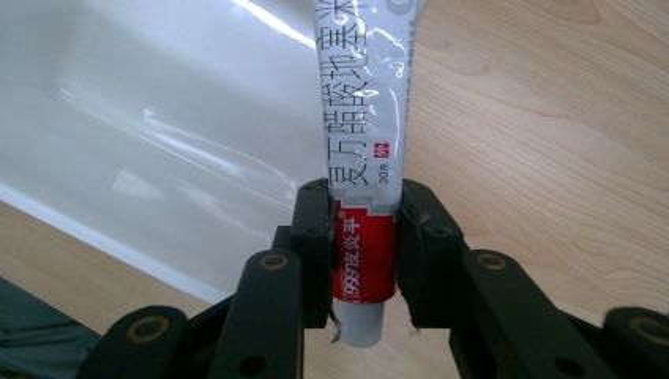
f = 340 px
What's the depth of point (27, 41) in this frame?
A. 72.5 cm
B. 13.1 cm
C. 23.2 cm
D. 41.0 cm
C.
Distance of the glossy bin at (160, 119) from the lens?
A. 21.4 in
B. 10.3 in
B.
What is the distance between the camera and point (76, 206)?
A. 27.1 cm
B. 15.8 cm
A.
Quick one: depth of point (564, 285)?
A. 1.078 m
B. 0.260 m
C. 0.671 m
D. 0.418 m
B.
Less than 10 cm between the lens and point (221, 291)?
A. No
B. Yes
A.
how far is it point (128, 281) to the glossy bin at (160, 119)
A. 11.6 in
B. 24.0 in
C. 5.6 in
C.
